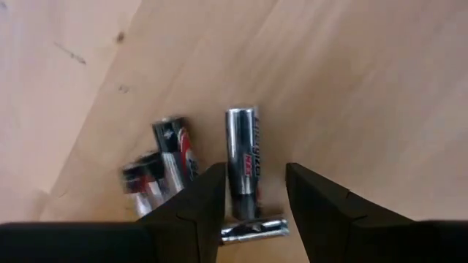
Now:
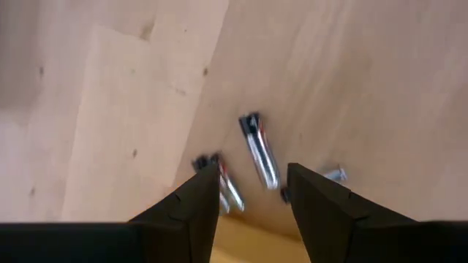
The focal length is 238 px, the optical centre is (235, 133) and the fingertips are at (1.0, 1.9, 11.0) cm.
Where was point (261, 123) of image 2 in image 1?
[185, 135]
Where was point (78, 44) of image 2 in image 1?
out of view
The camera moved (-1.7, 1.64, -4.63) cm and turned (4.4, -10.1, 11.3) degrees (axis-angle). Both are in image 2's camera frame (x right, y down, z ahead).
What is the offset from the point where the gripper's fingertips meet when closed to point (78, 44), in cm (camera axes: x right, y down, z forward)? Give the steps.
Same point in image 1: out of view, so can't triangulate
Estimated depth ≈ 17.4 cm
Right of the camera ≈ -11.7 cm
Down from the camera ≈ -6.7 cm
From the fingertips = (right, down, depth) − fingertips = (-11.7, -6.7, 17.4) − (1.0, 1.9, 11.0) = (-12.7, -8.6, 6.4) cm
Is that point where the fingertips would close? no
